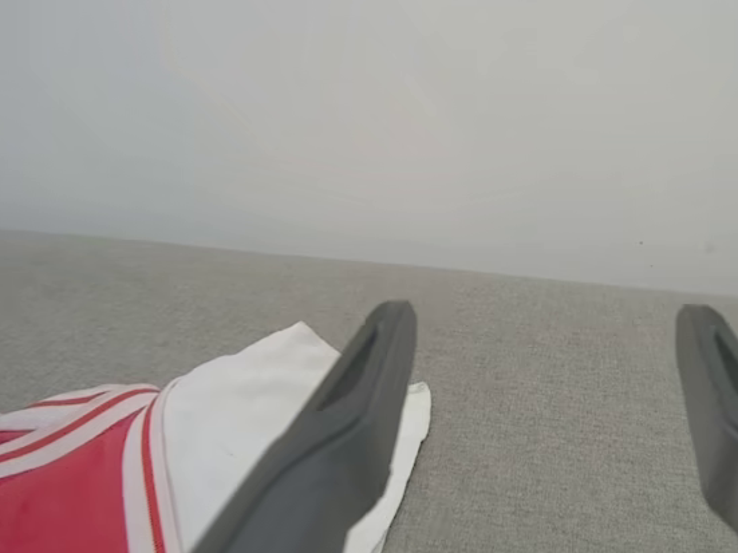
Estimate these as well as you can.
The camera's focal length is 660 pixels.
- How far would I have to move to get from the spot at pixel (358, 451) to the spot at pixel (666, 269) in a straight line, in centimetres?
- roughly 57.1 centimetres
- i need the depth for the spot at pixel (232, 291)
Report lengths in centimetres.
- roughly 44.2 centimetres
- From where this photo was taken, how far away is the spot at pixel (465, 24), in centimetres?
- roughly 52.6 centimetres
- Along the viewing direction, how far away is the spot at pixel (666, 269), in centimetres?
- roughly 58.6 centimetres
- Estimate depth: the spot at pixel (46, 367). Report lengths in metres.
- roughly 0.383 metres
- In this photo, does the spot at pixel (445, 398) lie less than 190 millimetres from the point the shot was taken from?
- no
